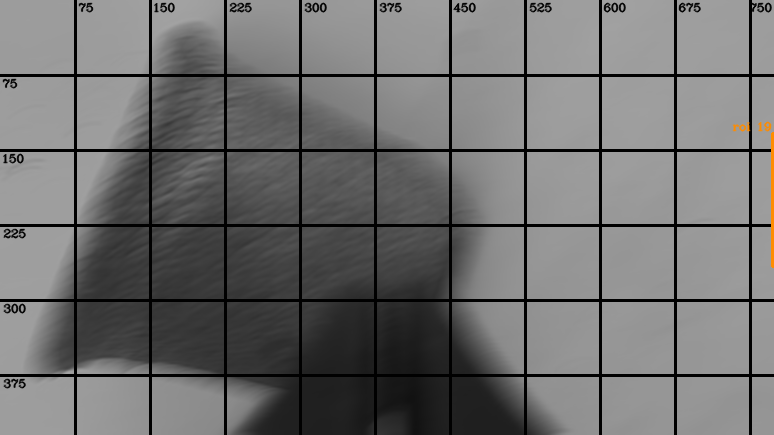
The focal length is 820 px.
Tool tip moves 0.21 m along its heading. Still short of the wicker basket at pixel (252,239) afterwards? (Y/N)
Y

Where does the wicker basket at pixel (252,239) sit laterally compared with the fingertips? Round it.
0.08 m to the left

